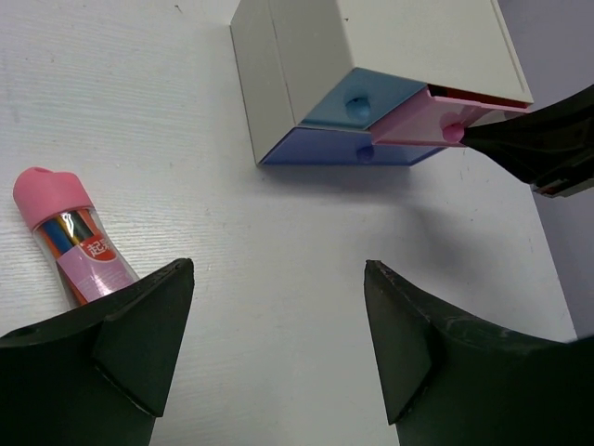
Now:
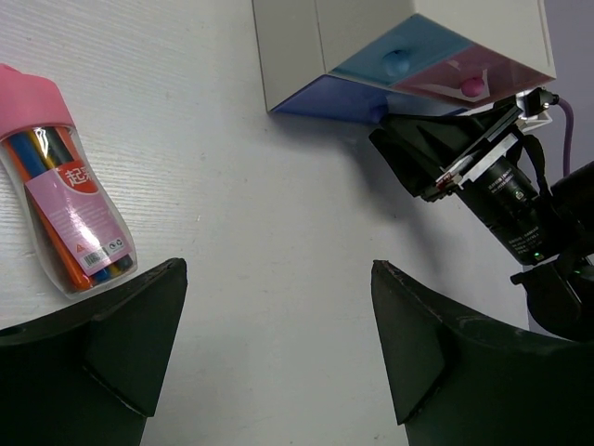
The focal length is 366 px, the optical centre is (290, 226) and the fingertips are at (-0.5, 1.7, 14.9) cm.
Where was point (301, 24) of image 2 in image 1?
[271, 86]
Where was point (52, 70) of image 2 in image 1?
[74, 162]
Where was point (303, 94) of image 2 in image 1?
[282, 146]
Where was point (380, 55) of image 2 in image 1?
[341, 104]
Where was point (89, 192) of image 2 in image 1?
[108, 260]
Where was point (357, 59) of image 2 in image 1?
[321, 111]
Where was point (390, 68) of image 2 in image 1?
[353, 115]
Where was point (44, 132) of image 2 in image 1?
[69, 215]
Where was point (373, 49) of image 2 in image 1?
[331, 101]
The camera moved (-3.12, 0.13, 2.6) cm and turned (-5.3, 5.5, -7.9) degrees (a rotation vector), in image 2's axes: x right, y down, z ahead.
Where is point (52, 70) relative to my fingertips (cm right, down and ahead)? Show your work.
Same point in image 1: (74, 162)
Lens distortion: small
Without the rotation = (74, 162) rotated by (5.3, -5.5, 7.9) degrees = (32, 86)
Shift in x = 32 - 52 = -20 px
Pixels from centre = 32 - 290 = -258 px
Depth = (focal length * move right - pixels from centre * move ahead) / shift = (366 * (-3.12) - (-258) * 2.6) / (-20) = (-1141.92 - (-670.8)) / (-20) = -471.12 / (-20) = 23.6 cm
Right of the camera ~ -15.5 cm
Down from the camera ~ -10.3 cm
Offset = (right, down, depth) - fingertips = (-15.5, -10.3, 23.6) - (-0.5, 1.7, 14.9) = (-15.0, -12.0, 8.7) cm
Between the fingers? no
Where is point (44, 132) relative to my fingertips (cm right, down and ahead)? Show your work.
Same point in image 1: (69, 215)
Lens distortion: small, but the parallax is too slight for a reliable depth
Depth ~ 19.8 cm
Right of the camera ~ -13.5 cm
Down from the camera ~ -5.2 cm
Offset = (right, down, depth) - fingertips = (-13.5, -5.2, 19.8) - (-0.5, 1.7, 14.9) = (-13.0, -6.9, 4.9) cm
Between the fingers? no
